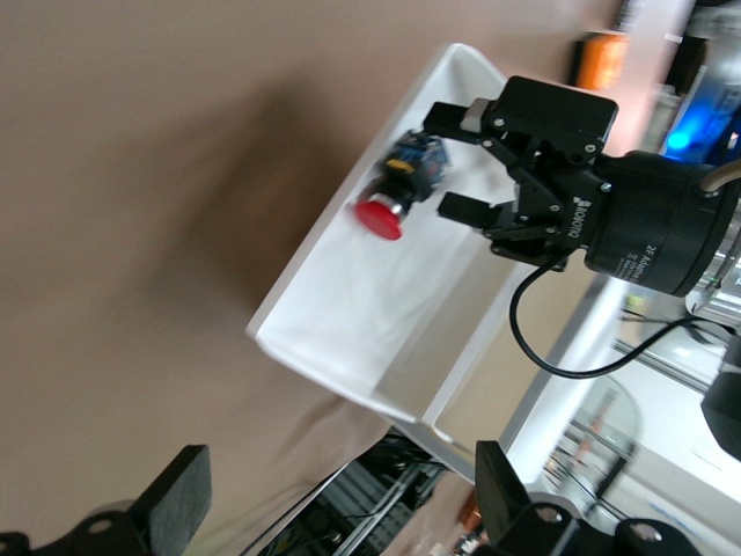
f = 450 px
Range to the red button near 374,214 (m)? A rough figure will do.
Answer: Looks like 0.30 m.
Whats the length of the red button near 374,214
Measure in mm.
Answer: Around 36 mm, longest side.
